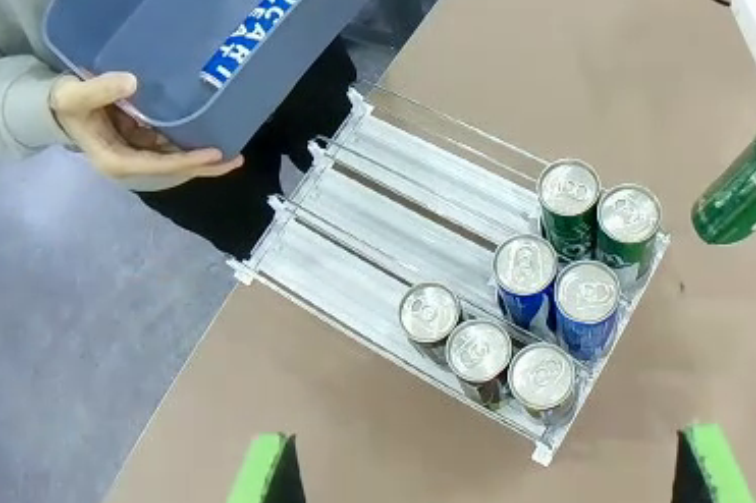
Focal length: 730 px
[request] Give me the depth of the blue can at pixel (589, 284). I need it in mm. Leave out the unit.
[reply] 561
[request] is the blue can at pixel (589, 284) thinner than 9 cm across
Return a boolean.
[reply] True
